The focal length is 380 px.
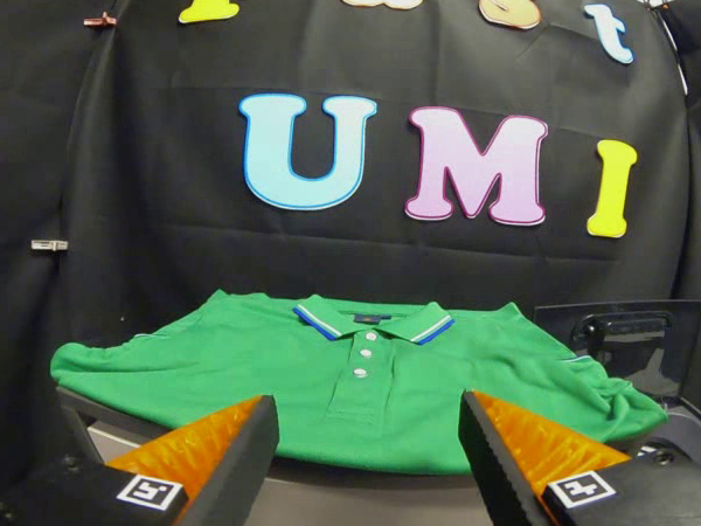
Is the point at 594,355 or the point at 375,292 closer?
the point at 594,355

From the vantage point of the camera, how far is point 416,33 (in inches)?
32.13

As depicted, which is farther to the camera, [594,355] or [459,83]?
[459,83]

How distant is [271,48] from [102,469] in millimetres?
1021

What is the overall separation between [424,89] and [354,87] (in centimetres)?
17.4

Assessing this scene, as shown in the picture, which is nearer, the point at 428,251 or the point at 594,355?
the point at 594,355

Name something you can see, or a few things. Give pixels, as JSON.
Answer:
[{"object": "grey table", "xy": [363, 520]}, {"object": "green polo shirt", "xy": [363, 380]}]

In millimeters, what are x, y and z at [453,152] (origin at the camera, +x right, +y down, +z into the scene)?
(248, -305, 865)

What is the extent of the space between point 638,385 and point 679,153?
0.94m

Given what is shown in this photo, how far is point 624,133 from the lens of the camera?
2.779 feet

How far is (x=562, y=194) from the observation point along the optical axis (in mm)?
876

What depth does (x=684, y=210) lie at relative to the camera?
0.87 m

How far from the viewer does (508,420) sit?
4.64 inches

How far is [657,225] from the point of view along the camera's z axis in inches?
34.65

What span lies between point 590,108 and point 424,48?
0.51 metres

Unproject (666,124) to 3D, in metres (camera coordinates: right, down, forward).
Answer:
(1.017, -0.500, 0.835)

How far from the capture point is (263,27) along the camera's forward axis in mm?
802

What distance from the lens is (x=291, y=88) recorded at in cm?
83.3
